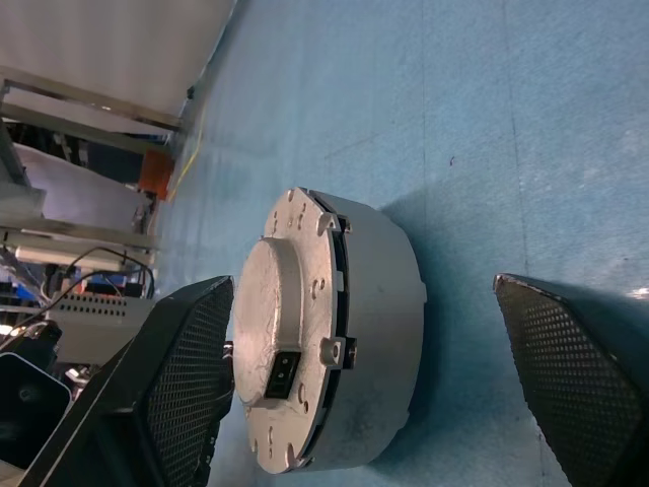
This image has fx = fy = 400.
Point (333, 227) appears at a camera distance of 111mm.
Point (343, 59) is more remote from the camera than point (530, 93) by 116mm.
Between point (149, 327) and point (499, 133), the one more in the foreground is point (149, 327).
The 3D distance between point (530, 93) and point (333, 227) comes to 68mm.
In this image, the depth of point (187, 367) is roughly 72mm.
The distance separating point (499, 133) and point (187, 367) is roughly 108mm.
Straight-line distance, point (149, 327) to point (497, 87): 119mm.
